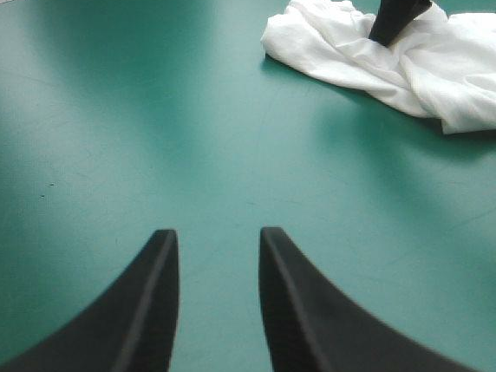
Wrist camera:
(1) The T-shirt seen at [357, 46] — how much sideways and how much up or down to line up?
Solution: Translate 0.16 m right and 0.01 m up.
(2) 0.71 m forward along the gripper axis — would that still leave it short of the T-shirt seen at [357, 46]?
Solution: no
